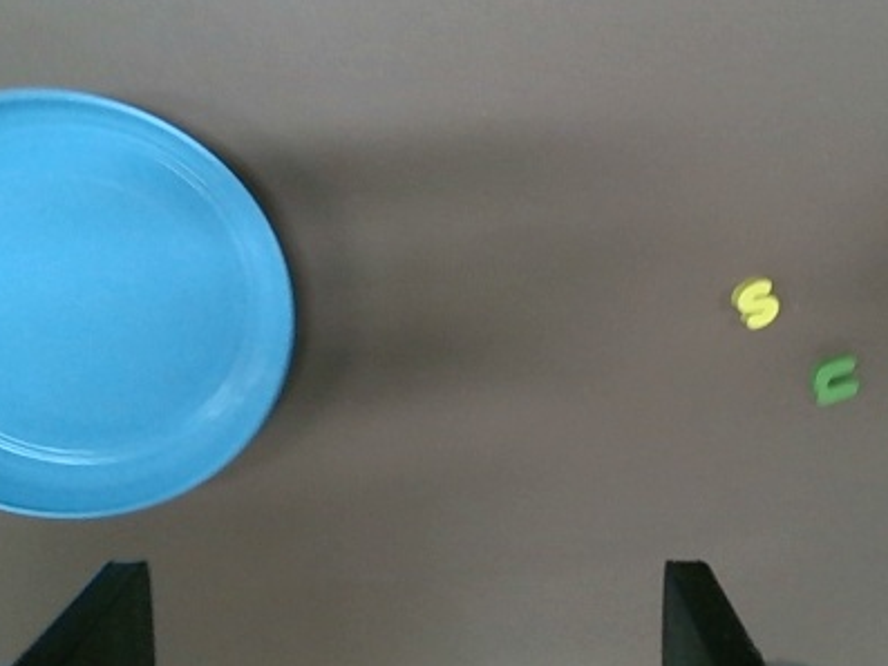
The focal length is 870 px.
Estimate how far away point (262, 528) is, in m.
0.45
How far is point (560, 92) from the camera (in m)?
0.41
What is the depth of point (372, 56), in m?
0.39
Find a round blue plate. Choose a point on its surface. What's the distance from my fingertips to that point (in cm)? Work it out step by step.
Where the fingertips would meet: pixel (411, 578), depth ≈ 16.4 cm
Round blue plate: pixel (48, 300), depth ≈ 39.2 cm
Ahead = object depth − fingertip depth = 39.2 − 16.4 = 22.8 cm
Right of the fingertips ≈ -17.9 cm
Down from the fingertips ≈ -4.0 cm
Straight-line distance = √(ahead² + right² + down²) = √(22.8² + (-17.9)² + (-4.0)²) = 29.3 cm
